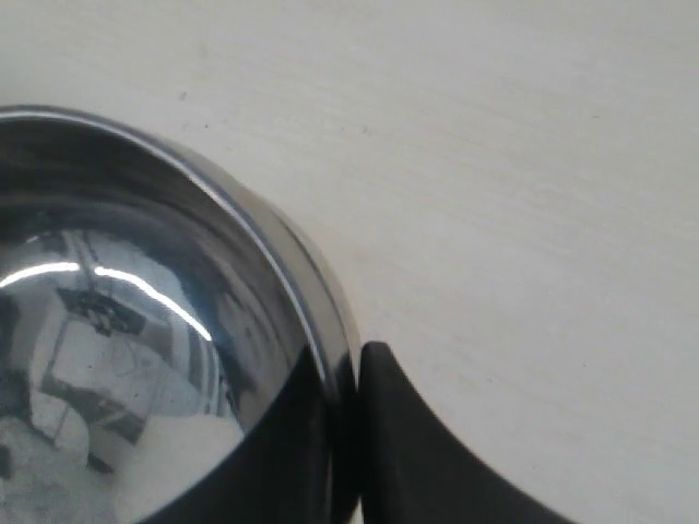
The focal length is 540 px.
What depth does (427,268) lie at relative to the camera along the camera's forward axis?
19.7 cm

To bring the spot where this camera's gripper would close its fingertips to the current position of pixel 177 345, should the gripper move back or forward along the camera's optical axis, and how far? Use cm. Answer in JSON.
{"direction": "forward", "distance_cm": 2.1}

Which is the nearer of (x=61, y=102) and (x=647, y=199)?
(x=647, y=199)

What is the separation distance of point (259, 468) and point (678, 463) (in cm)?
16.2

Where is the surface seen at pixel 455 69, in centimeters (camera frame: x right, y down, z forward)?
(4.0, -6.4, 20.1)

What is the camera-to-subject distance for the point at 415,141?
202 millimetres

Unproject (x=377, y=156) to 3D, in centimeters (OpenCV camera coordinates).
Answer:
(1.1, -3.2, 20.5)

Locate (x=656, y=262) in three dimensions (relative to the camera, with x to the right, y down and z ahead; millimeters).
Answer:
(103, 7, 181)

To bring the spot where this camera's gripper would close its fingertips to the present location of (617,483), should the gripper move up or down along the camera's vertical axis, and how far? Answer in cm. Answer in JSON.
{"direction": "down", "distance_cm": 4.8}

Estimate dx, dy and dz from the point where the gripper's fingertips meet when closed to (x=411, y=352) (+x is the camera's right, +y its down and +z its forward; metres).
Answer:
(0.023, 0.009, 0.075)

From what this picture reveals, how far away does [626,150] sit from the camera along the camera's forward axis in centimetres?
18.6

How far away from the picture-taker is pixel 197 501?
0.063 meters

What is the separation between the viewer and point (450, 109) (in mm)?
200

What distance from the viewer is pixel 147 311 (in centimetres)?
14.3

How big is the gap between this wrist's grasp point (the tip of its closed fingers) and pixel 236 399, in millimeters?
36

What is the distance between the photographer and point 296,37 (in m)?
0.217

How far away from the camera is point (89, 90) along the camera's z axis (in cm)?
23.6

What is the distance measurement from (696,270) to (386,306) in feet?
0.338

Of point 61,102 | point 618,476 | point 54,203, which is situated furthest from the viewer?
point 61,102

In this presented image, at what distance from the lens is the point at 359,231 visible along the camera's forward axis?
0.204 metres

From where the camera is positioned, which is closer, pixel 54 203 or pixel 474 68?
pixel 54 203

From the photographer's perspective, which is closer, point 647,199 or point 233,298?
point 233,298

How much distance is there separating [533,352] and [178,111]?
0.167m

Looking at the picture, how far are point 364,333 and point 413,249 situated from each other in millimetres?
36

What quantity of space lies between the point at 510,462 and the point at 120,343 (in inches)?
5.20

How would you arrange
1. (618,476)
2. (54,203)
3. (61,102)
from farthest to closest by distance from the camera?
(61,102), (618,476), (54,203)

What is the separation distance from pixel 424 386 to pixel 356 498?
0.315 feet
